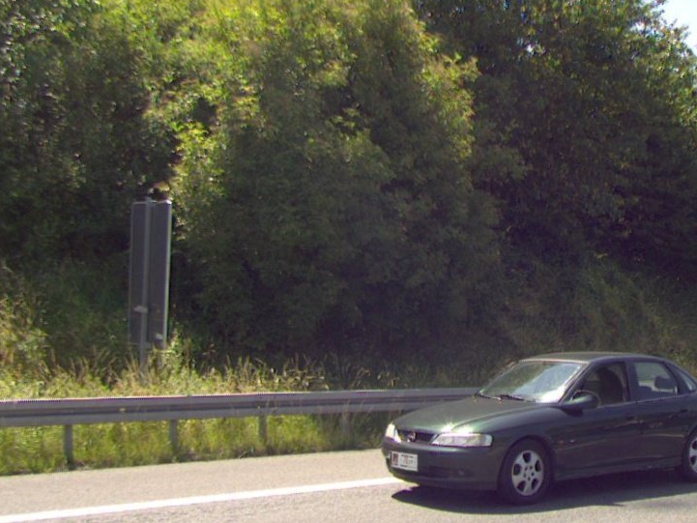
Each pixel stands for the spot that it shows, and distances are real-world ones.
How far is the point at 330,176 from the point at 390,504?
8.90m

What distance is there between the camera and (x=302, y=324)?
17.8m

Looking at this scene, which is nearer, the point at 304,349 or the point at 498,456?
the point at 498,456

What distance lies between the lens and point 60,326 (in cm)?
1675

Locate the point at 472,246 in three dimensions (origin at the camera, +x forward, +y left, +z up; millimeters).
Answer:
(19977, -2594, 319)

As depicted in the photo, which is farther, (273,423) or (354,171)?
(354,171)

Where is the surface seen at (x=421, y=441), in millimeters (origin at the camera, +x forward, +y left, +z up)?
(9180, -701, -1670)

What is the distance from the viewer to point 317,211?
16.9 m

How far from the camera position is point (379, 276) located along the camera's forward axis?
19.8 meters

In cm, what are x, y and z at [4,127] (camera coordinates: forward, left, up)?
(1893, 623, 232)

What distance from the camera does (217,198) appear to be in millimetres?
17458

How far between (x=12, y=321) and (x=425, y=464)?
373 inches

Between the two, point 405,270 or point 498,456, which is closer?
point 498,456

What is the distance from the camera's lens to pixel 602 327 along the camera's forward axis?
2345cm

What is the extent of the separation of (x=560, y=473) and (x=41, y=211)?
1257 centimetres

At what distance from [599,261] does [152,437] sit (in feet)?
57.4

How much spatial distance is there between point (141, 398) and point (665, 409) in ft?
21.5

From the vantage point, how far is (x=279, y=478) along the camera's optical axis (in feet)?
34.8

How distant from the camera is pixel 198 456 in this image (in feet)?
41.6

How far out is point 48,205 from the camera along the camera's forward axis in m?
18.5

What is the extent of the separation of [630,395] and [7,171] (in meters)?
12.5

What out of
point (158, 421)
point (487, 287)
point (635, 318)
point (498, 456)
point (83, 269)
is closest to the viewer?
point (498, 456)

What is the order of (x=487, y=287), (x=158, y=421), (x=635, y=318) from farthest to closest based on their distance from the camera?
(x=635, y=318)
(x=487, y=287)
(x=158, y=421)
